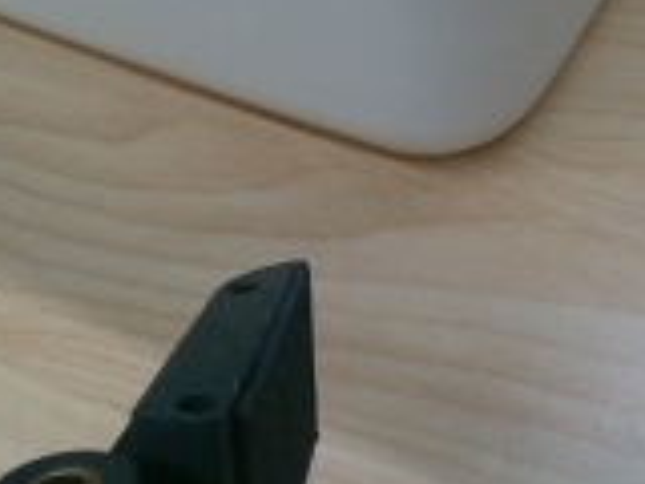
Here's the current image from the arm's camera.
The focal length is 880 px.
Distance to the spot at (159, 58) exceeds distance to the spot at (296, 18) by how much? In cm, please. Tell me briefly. Close to 4.8 cm.
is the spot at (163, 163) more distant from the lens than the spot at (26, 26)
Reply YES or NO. NO
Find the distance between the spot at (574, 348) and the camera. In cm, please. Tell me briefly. Approximately 20.1 cm.
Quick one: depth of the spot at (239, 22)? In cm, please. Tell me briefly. Close to 22.4 cm.
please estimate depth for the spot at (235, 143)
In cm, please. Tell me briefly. Close to 26.1 cm.
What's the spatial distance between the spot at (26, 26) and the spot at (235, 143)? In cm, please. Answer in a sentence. It comes to 9.8 cm.
